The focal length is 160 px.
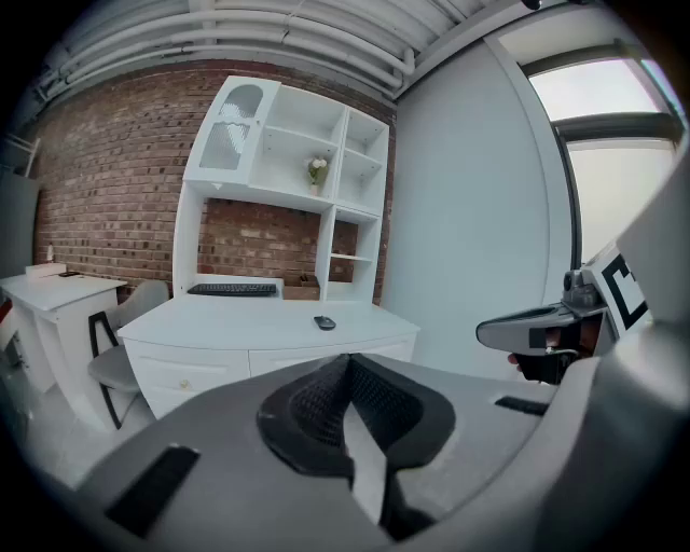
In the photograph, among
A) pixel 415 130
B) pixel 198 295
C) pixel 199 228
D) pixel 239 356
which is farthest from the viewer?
pixel 415 130

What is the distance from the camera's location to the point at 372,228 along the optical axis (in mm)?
949

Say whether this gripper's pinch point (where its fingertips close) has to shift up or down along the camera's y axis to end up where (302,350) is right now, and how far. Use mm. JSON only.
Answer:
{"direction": "down", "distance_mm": 160}

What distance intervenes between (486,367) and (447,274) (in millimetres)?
561

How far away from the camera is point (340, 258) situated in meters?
1.17

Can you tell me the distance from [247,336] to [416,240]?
112.1 centimetres

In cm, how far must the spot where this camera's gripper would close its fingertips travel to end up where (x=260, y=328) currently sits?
46.8

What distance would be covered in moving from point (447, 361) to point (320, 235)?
1083 mm

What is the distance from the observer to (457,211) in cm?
82.8

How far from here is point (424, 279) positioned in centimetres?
103.1

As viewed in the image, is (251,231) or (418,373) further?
(251,231)

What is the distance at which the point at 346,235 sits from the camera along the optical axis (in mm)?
1167

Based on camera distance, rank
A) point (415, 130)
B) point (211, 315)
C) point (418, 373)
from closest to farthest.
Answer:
point (418, 373) → point (211, 315) → point (415, 130)

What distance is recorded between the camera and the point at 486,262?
0.69 metres

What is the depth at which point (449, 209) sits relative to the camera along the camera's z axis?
0.88m

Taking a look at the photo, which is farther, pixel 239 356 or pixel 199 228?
pixel 199 228

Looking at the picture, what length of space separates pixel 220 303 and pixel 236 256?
391mm

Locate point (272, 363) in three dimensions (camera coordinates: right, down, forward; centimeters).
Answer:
(-20.3, 24.4, 38.9)

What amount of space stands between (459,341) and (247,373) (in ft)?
3.30

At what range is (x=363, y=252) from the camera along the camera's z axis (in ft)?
3.35

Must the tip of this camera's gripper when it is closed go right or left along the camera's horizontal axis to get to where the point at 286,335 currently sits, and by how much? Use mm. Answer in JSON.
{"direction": "left", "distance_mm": 187}

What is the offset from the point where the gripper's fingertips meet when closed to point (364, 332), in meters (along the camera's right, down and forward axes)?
(0.054, 0.148, 0.434)

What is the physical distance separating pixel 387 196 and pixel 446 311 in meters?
1.02

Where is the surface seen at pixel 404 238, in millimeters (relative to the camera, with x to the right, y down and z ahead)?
(442, -273, 1190)

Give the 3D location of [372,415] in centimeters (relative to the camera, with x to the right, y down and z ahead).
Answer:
(1.5, 8.4, 7.9)

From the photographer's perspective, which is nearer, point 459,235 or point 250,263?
point 459,235

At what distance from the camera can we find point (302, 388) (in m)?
0.06
